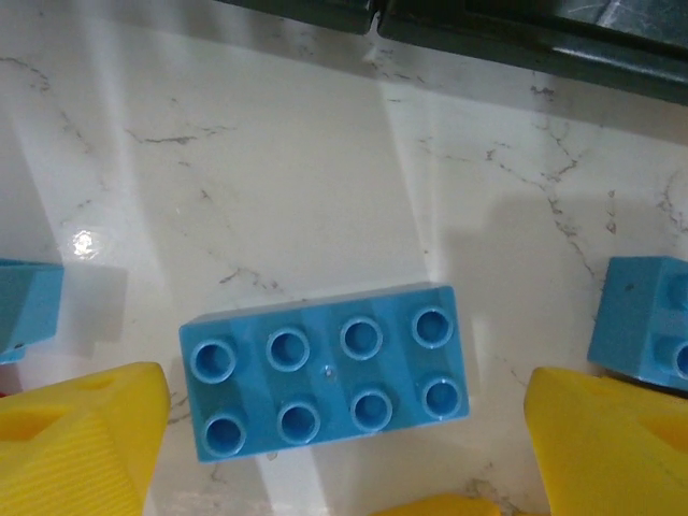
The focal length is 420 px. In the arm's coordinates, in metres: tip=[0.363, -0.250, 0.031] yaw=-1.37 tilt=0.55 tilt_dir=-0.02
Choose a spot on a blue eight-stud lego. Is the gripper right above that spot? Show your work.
Blue eight-stud lego: at (321, 371)
Spot straight below the gripper: (345, 384)
Offset right in the image ≈ -0.005 m
Offset up in the image ≈ 0.003 m
Image right, in the arm's axes = (cos(yaw), sin(yaw)) = (cos(-1.37), sin(-1.37)) = (0.199, -0.980)
Image up, in the arm's axes = (-sin(yaw), cos(yaw)) = (0.980, 0.199)
Move = offset right · image right + offset up · image up = -0.005 · (0.199, -0.980) + 0.003 · (0.980, 0.199) = (0.002, 0.005) m
Goal = tip + move = (0.363, -0.250) + (0.002, 0.005) = (0.365, -0.245) m
Distance to move = √(0.002² + 0.005²) = 0.005 m
Lined up (within 0.02 m)? 0.005 < 0.02, so yes
